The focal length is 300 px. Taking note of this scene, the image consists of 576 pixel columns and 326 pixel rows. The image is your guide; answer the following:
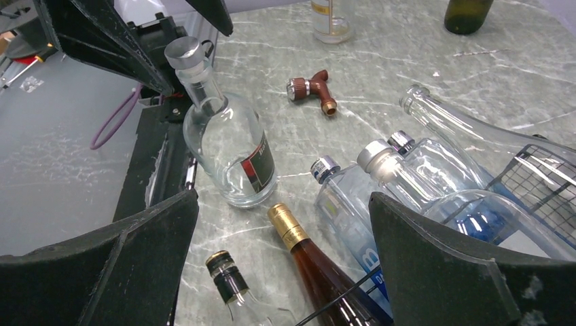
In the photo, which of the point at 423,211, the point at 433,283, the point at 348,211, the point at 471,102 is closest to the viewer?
the point at 433,283

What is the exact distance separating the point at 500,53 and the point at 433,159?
0.360 meters

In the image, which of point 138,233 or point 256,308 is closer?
point 138,233

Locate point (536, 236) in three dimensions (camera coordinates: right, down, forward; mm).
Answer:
(168, 51, 202)

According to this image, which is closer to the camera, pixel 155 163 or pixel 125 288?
pixel 125 288

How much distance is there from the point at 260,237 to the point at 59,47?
29.8cm

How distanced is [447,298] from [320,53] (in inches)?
23.58

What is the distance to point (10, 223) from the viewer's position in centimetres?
47.0

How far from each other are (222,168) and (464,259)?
0.985ft

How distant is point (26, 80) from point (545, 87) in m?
1.081

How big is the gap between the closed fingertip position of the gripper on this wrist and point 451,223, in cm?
13.5

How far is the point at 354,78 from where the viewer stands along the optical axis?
558mm

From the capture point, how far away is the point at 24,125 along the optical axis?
1.974 ft

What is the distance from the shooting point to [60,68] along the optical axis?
705 millimetres

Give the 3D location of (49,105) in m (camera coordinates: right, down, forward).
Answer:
(-0.526, -0.121, 0.628)

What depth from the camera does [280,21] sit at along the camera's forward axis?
0.700 metres

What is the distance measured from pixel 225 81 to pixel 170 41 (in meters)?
0.142

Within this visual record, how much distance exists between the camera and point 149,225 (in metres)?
0.100

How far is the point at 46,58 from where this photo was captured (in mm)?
738

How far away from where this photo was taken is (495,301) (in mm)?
56

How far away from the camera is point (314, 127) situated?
19.83 inches

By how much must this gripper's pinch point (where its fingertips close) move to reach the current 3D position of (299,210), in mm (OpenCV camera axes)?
(14, 51, 273)

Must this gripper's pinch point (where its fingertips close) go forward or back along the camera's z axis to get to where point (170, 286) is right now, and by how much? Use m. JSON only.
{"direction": "back", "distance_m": 0.033}

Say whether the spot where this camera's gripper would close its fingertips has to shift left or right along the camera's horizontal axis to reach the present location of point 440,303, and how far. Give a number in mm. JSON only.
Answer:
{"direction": "right", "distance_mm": 44}

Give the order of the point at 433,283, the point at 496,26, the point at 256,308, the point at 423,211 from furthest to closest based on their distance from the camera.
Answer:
the point at 496,26
the point at 256,308
the point at 423,211
the point at 433,283

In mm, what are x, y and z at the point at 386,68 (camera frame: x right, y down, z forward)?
(178, -179, 562)
